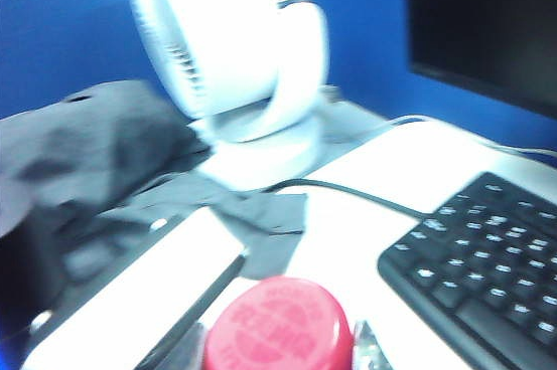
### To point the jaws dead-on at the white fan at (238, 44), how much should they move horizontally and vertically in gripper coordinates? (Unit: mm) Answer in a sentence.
To center the white fan at (238, 44) on the tool axis, the gripper moves 86 mm left and 68 mm down.

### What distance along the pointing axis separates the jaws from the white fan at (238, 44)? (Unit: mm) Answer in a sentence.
Counting only the direction the gripper points, the white fan at (238, 44) is ahead of the jaw tips by 391 mm.

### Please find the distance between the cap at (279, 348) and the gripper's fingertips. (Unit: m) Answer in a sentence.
From the fingertips, the distance to the cap at (279, 348) comes to 0.011 m.

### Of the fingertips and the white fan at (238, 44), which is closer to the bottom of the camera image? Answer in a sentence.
The fingertips are closer to the bottom edge than the white fan at (238, 44).

